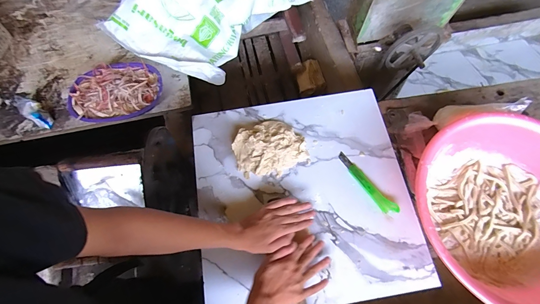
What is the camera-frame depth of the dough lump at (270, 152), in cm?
66.7
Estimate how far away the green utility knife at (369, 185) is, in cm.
65.3
